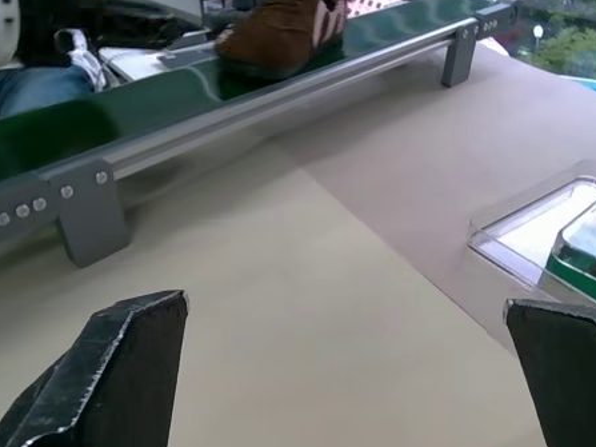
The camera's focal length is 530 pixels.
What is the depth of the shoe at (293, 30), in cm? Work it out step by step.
Real size ≈ 6.6 cm
Edge pixels: (260, 4), (325, 55)
Apparent size = √((325 - 260)² + (55 - 4)²) = 83 px
Depth = focal length · real size / apparent size = 530 · 6.6 / 83 = 42.1 cm
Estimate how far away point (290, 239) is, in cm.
39.9
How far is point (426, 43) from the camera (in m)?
0.51
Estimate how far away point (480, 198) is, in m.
0.44
